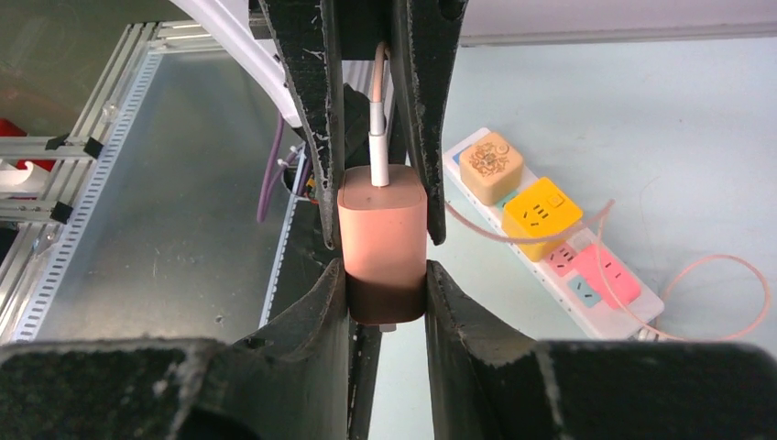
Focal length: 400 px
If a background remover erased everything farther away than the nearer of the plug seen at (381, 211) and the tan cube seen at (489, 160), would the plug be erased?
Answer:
no
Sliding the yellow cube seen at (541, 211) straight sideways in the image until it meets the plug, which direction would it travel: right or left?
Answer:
left
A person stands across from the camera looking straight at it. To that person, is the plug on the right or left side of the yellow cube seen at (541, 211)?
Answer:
right
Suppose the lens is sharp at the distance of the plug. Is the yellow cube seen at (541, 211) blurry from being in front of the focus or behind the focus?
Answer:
behind the focus
